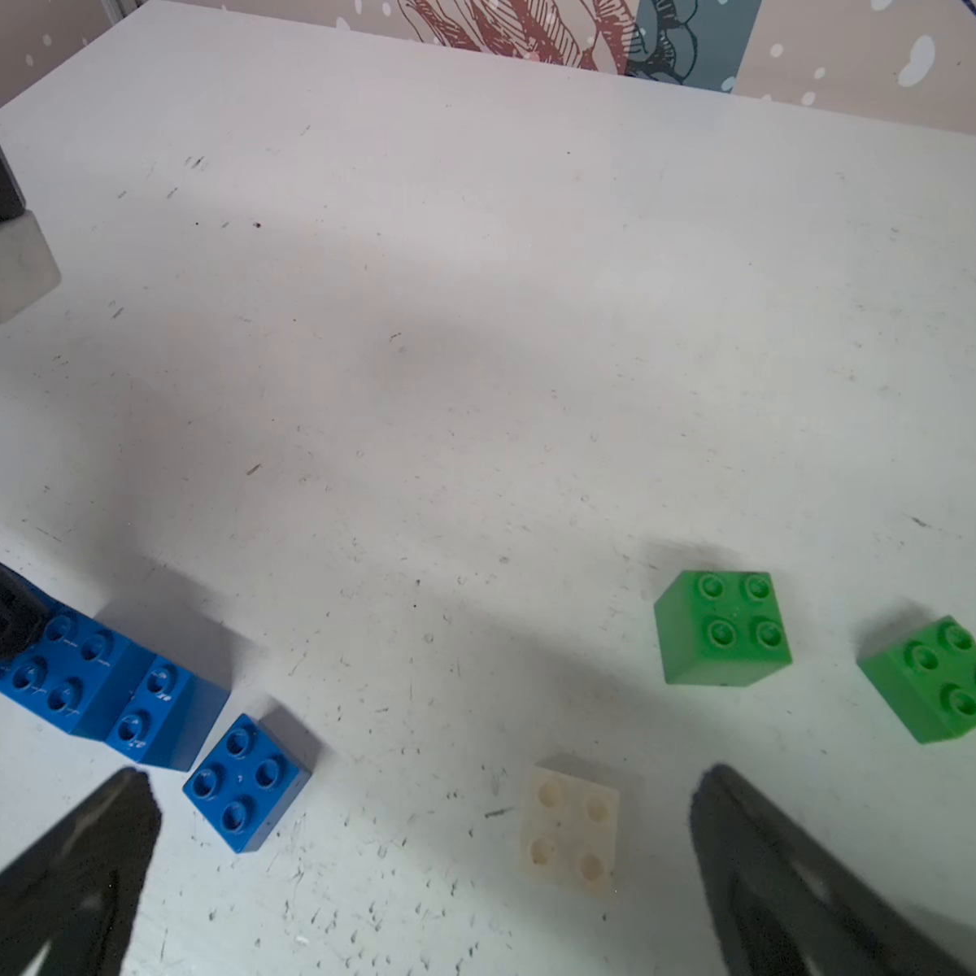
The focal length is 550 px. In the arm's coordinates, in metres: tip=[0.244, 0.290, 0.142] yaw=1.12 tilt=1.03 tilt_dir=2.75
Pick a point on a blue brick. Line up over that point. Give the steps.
Blue brick: pixel (246, 784)
Going straight down, the gripper lands at: (461, 826)
Offset right in the image ≈ -0.078 m
Offset up in the image ≈ 0.011 m
Image right, in the arm's axes = (cos(yaw), sin(yaw)) = (cos(1.12), sin(1.12)) = (0.436, 0.900)
Image up, in the arm's axes = (-sin(yaw), cos(yaw)) = (-0.900, 0.436)
Move = offset right × image right + offset up × image up = -0.078 × (0.436, 0.900) + 0.011 × (-0.900, 0.436) = (-0.044, -0.065) m
Target = tip + move = (0.244, 0.290) + (-0.044, -0.065) = (0.200, 0.225) m
Distance to move = √((-0.044)² + (-0.065)²) = 0.078 m
Lined up already (within 0.02 m)? 0.078 ≥ 0.02, so no
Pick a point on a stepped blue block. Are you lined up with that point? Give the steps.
Stepped blue block: pixel (159, 734)
Going straight down, the gripper lands at: (461, 826)
Offset right in the image ≈ -0.104 m
Offset up in the image ≈ 0.024 m
Image right, in the arm's axes = (cos(yaw), sin(yaw)) = (cos(1.12), sin(1.12)) = (0.436, 0.900)
Image up, in the arm's axes = (-sin(yaw), cos(yaw)) = (-0.900, 0.436)
Move = offset right × image right + offset up × image up = -0.104 × (0.436, 0.900) + 0.024 × (-0.900, 0.436) = (-0.067, -0.083) m
Target = tip + move = (0.244, 0.290) + (-0.067, -0.083) = (0.177, 0.207) m
Distance to move = √((-0.067)² + (-0.083)²) = 0.107 m
Lined up (within 0.02 m)? 0.107 ≥ 0.02, so no
